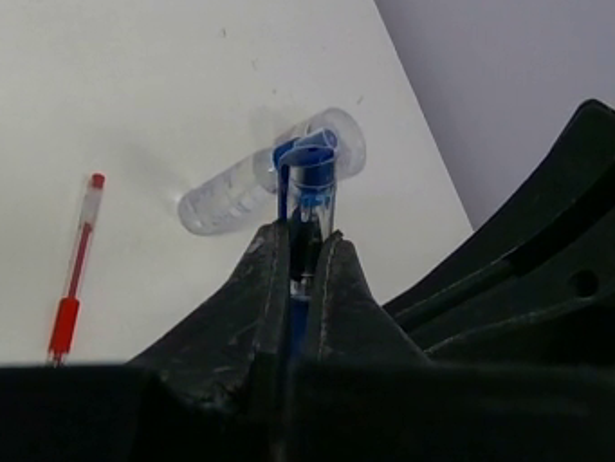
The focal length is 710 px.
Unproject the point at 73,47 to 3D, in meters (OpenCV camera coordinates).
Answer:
(-0.155, -0.121, 0.465)

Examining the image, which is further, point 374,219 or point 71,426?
point 374,219

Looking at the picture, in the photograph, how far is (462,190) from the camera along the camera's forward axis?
2.760 feet

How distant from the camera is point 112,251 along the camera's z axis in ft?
1.428

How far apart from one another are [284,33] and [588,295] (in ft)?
1.720

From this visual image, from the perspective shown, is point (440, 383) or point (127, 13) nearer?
point (440, 383)

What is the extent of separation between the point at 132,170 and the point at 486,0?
504 millimetres

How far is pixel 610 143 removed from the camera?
19.5 centimetres

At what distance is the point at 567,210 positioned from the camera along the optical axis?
0.631 ft

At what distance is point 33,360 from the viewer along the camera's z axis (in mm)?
377

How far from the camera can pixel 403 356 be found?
0.084 metres

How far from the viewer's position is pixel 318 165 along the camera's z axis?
13.6 cm

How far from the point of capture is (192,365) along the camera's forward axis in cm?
8.2

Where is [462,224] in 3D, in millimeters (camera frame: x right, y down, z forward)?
(173, -7, 786)

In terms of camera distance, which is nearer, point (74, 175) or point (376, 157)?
point (74, 175)

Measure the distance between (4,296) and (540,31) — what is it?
616mm

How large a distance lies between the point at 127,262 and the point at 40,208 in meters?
0.061

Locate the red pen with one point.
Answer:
(76, 284)
